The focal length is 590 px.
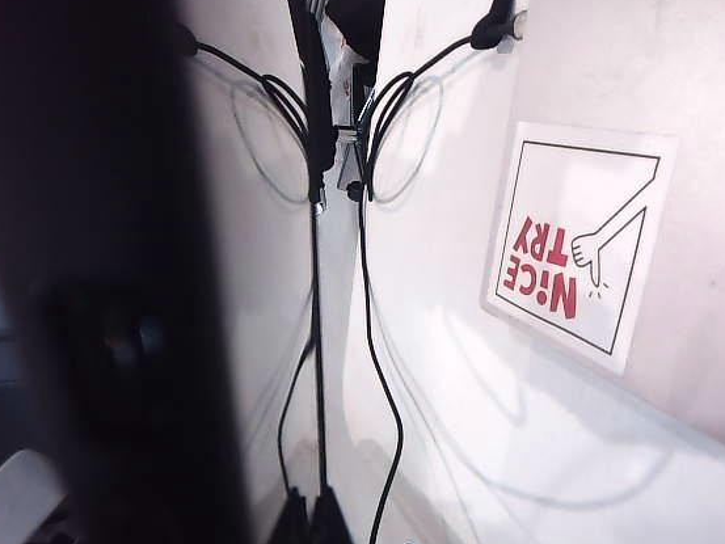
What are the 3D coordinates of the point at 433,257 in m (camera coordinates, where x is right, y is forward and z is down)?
(0.046, 0.385, -0.009)

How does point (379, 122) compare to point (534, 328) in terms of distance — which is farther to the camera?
point (379, 122)

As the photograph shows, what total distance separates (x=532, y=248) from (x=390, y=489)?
252 mm

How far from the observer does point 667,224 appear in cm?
21.2

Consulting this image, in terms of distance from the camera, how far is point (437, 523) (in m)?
0.38

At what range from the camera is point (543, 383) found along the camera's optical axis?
287 millimetres

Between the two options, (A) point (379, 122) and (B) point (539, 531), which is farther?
(A) point (379, 122)

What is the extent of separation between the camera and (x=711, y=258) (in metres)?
0.20

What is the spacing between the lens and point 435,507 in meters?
0.39

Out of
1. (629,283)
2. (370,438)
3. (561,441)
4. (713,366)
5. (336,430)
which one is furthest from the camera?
(336,430)

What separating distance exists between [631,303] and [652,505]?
0.08 meters

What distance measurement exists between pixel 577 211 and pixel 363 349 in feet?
0.87

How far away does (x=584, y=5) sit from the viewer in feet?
0.81

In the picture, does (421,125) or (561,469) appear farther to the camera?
(421,125)

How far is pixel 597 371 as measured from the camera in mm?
242

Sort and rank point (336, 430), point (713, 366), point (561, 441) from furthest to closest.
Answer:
point (336, 430)
point (561, 441)
point (713, 366)

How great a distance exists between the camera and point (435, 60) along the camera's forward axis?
386 mm

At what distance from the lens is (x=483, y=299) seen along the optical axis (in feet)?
1.04

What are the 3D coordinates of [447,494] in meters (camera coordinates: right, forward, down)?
(0.053, 0.369, 0.138)

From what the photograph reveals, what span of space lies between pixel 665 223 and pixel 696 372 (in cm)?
5.2

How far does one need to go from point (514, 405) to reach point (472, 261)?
0.276ft

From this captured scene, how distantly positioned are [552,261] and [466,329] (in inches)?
3.70

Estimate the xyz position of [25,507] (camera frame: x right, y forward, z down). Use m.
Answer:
(-0.086, 0.150, 0.060)
